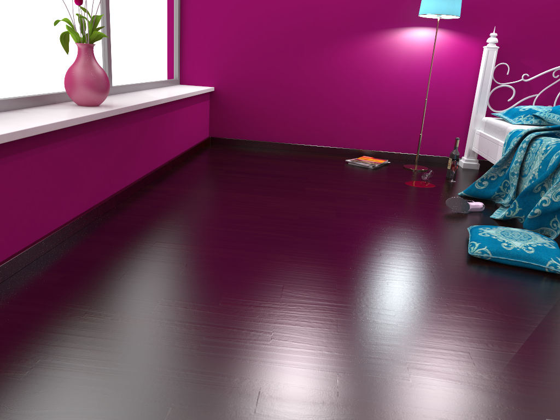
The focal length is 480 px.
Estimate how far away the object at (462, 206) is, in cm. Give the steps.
Opposite edges: (445, 201), (482, 210)
Actual size ~ 22.5 cm
Apparent size = sqrt((482 - 445)**2 + (210 - 201)**2) = 38 px
Distance = focal length * actual size / apparent size = 480 * 22.5 / 38 = 284.2 cm
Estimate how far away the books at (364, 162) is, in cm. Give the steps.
Opposite edges: (345, 160), (389, 163)
Actual size ~ 36.5 cm
Apparent size = sqrt((389 - 345)**2 + (163 - 160)**2) = 44 px
Distance = focal length * actual size / apparent size = 480 * 36.5 / 44 = 398.2 cm
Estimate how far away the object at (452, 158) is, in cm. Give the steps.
Opposite edges: (459, 138), (447, 179)
Actual size ~ 33.0 cm
Apparent size = sqrt((459 - 447)**2 + (179 - 138)**2) = 43 px
Distance = focal length * actual size / apparent size = 480 * 33.0 / 43 = 368.4 cm
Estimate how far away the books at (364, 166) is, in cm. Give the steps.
Opposite edges: (348, 163), (381, 166)
Actual size ~ 27.4 cm
Apparent size = sqrt((381 - 348)**2 + (166 - 163)**2) = 33 px
Distance = focal length * actual size / apparent size = 480 * 27.4 / 33 = 398.5 cm
